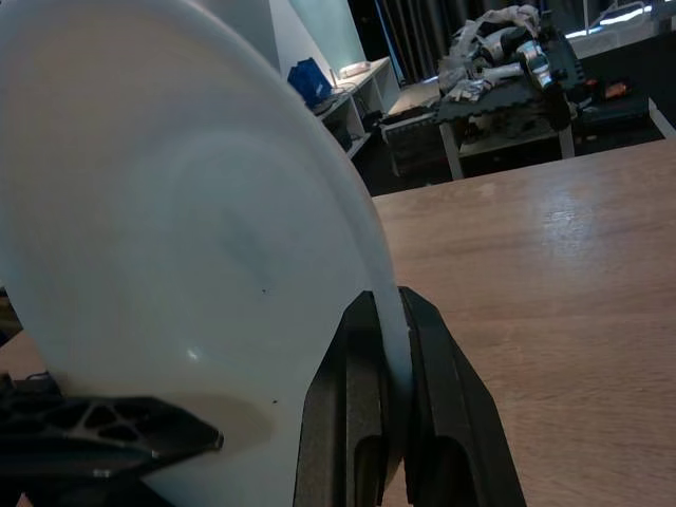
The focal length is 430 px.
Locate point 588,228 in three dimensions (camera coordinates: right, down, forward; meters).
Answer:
(0.186, -0.015, 0.317)

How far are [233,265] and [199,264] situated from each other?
0.015 metres

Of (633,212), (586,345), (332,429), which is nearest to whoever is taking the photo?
(332,429)

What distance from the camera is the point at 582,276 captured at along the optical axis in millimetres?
281

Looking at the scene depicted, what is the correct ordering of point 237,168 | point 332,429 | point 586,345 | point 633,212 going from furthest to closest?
point 633,212 → point 586,345 → point 237,168 → point 332,429

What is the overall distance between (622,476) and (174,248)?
202 mm

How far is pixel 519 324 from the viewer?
0.886 feet

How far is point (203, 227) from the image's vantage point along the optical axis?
13.2 cm

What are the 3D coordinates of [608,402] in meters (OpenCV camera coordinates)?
(0.131, 0.074, 0.207)

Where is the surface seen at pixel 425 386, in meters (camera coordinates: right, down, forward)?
(0.014, 0.022, 0.068)

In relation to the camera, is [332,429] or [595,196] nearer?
[332,429]

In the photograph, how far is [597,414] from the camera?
205mm

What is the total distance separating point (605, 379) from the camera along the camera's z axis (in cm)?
21.7

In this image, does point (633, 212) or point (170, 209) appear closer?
point (170, 209)

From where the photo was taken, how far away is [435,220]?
41.6cm

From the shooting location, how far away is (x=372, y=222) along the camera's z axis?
7.5 cm

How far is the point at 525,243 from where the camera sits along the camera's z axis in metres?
0.333

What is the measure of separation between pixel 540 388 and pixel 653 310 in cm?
8.0

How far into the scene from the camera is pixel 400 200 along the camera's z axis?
1.581 feet

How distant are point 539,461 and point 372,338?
0.172 meters

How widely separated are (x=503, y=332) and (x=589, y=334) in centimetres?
4.8

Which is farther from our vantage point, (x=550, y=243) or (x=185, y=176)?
(x=550, y=243)

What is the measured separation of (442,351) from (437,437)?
0.053 ft
